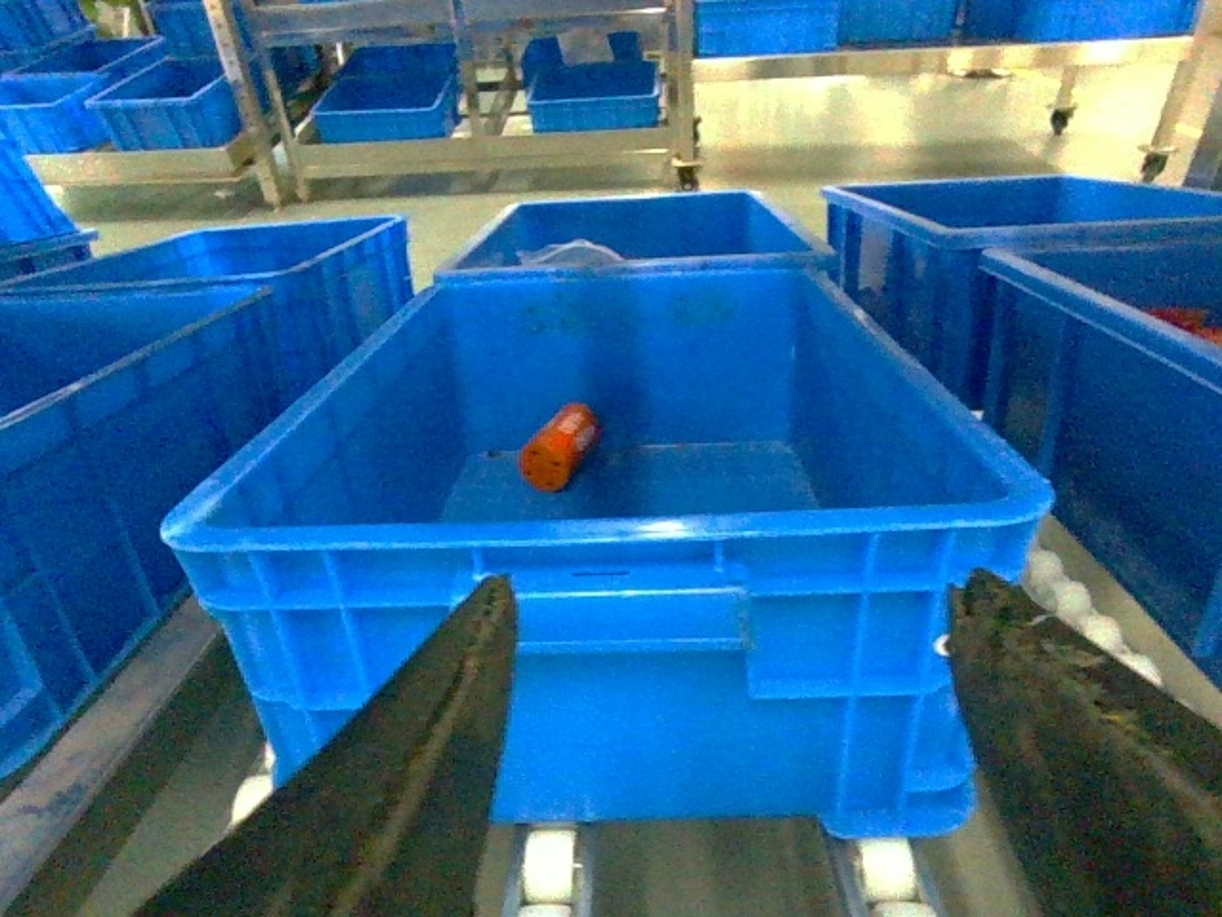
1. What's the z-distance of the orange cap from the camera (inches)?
The orange cap lies at roughly 23.8 inches from the camera.
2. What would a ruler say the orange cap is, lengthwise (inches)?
The actual length of the orange cap is close to 3.2 inches.
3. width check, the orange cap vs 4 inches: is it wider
Nope
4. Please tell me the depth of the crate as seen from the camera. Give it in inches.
The crate is at a depth of 11.1 inches.
